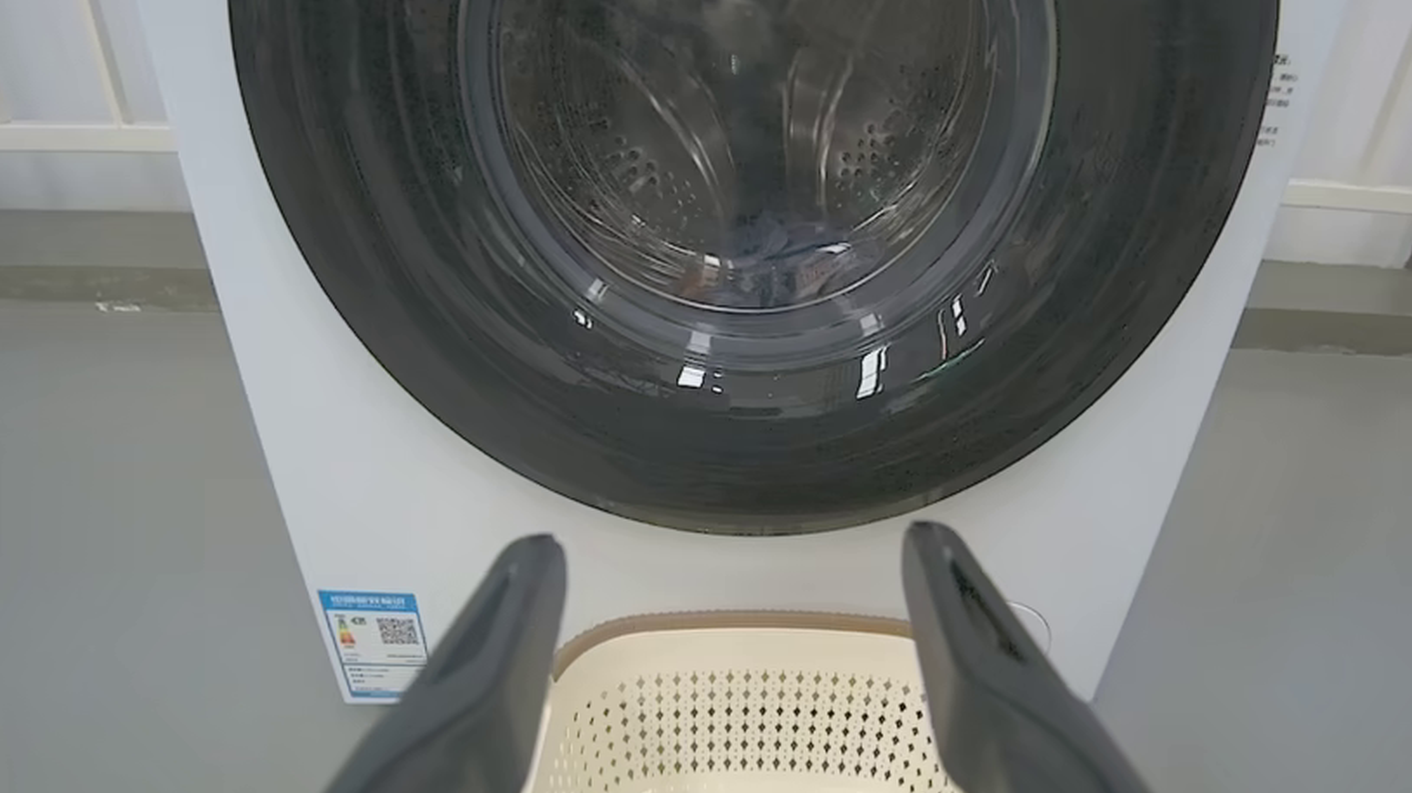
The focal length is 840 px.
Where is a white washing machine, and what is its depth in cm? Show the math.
Pixel: (717, 110)
Edge pixels: (205, 248), (1260, 248)
Span in the image = 1260 - 205 = 1055 px
Physical span: about 56.2 cm
Distance from the camera = focal length * physical span / span in the image = 840 * 56.2 / 1055 = 44.7 cm
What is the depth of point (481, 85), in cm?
41.1
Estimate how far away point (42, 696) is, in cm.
60.6
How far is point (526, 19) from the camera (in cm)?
40.5
